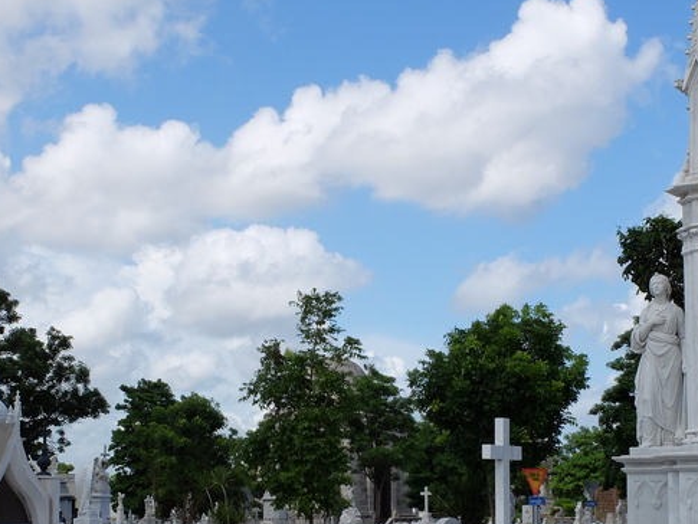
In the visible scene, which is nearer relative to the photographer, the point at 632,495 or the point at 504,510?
the point at 632,495

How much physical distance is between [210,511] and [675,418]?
44.4 metres

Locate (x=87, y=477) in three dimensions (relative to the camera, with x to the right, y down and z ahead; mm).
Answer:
(-9051, 7439, 41059)

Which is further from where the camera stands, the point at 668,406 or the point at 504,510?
the point at 504,510

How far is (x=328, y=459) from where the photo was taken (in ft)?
157

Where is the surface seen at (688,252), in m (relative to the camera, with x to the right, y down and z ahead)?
(3.74, -0.10, 13.21)

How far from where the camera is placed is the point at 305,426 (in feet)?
157

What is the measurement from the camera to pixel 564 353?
56457 mm

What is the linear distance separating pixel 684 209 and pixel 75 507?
115 ft

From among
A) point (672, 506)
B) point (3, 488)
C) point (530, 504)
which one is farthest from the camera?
point (530, 504)

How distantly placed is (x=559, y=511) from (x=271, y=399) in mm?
32328

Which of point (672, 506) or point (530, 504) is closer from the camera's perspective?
point (672, 506)

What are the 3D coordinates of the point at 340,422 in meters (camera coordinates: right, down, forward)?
(-0.35, 6.62, 49.01)

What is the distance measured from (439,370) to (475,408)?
2772 mm

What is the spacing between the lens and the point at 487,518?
5429 cm

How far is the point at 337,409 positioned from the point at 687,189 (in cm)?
3680

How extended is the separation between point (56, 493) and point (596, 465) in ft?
209

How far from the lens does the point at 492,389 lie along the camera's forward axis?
53.3m

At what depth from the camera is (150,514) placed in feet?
186

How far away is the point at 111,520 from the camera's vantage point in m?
43.0

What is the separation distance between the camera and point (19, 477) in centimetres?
1730

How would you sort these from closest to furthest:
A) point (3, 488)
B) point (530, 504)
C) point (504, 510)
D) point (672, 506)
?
point (672, 506), point (3, 488), point (504, 510), point (530, 504)

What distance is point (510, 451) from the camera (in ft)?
90.4
